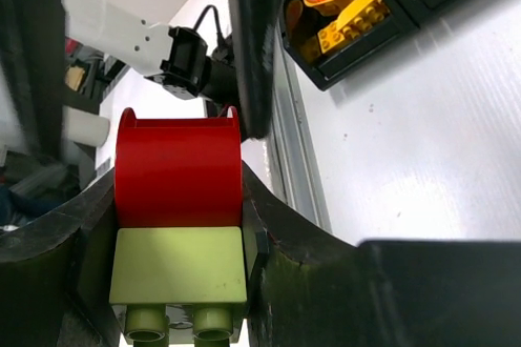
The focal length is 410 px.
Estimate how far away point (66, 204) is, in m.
0.10
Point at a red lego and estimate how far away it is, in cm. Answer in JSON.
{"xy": [178, 168], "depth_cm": 10.5}
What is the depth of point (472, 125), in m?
0.35
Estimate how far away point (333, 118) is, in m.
0.47
